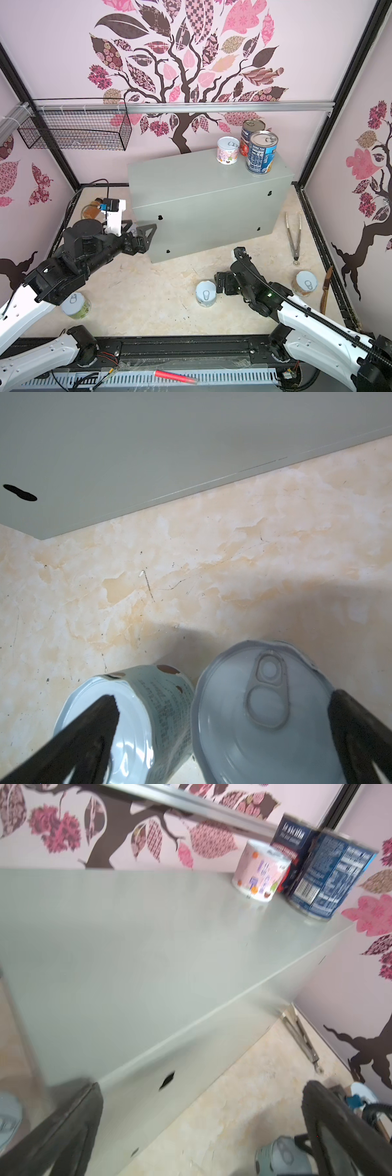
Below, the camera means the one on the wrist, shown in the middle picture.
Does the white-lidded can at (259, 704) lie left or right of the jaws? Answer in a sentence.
Compared with the jaws, the white-lidded can at (259, 704) is off to the right.

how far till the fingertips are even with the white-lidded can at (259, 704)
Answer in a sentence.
The white-lidded can at (259, 704) lies ahead of the gripper tips, along the gripper axis, by 0.008 m.

